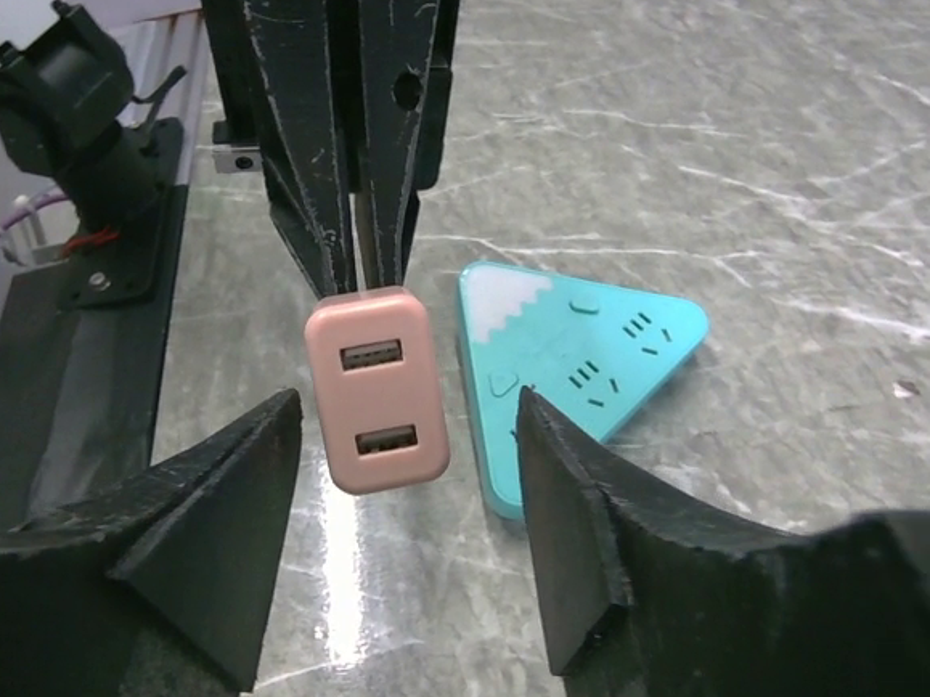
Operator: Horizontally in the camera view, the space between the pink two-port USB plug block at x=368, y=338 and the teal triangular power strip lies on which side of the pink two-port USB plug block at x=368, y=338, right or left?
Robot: Right
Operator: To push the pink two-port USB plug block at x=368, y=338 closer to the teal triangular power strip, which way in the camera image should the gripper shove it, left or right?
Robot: Right
